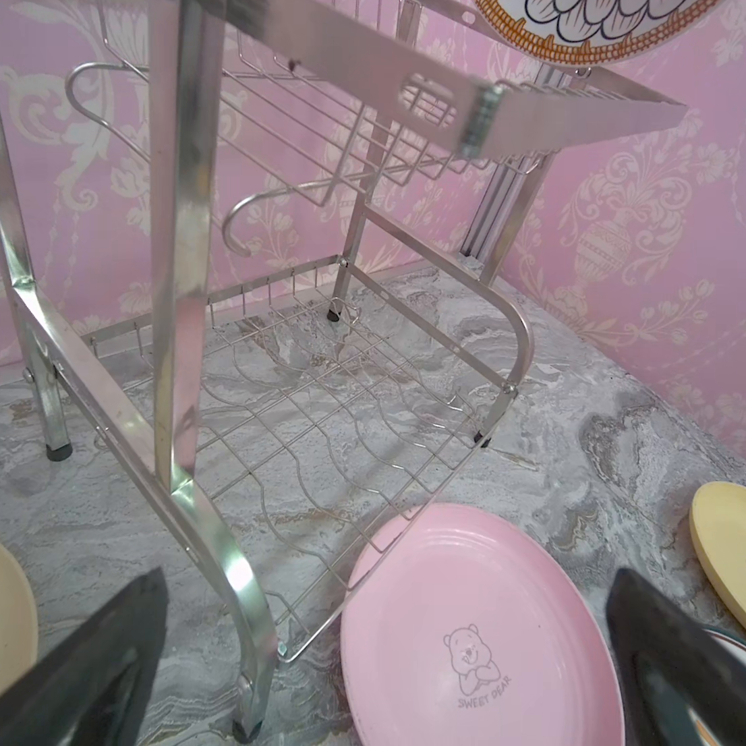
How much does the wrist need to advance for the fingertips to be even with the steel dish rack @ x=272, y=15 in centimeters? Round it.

6 centimetres

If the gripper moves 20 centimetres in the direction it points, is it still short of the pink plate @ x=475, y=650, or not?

no

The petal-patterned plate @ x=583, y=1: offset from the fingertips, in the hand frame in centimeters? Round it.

13 centimetres right, 14 centimetres up and 28 centimetres forward

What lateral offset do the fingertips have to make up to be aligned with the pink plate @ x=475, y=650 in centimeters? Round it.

7 centimetres right

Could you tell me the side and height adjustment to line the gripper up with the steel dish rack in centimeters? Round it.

2 centimetres left and 10 centimetres up

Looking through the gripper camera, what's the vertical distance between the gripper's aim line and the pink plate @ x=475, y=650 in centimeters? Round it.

26 centimetres down

